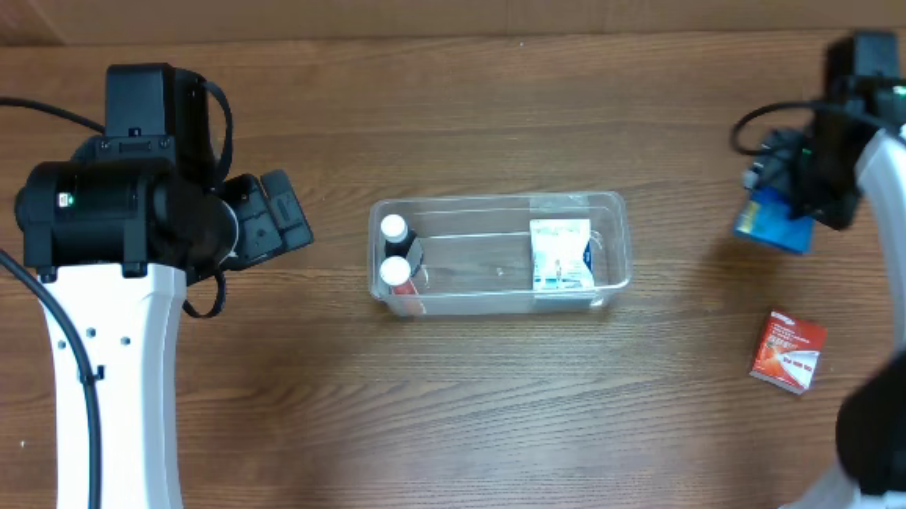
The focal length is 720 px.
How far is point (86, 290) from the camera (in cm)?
38.2
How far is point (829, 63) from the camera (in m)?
0.651
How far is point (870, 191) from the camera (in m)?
0.553
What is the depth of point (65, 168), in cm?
39.4
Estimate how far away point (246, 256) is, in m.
0.570
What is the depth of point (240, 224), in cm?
56.1
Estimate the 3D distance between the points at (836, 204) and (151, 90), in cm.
62.3
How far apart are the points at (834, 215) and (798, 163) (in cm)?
6.9
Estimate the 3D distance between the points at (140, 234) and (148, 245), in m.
0.007
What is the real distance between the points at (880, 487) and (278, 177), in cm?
51.9
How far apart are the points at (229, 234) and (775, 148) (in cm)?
53.1
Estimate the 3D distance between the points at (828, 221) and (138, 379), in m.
0.648
